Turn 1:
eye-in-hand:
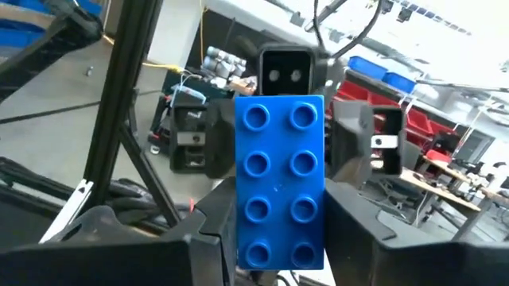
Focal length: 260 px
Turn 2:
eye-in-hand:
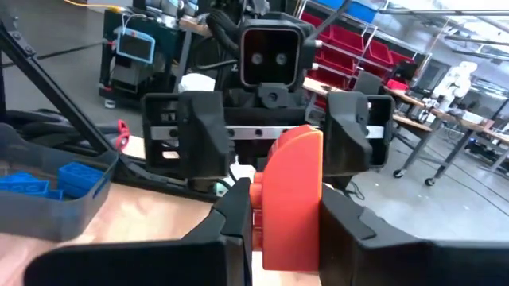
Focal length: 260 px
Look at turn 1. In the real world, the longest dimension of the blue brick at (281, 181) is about two inches.
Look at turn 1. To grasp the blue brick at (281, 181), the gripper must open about one inch.
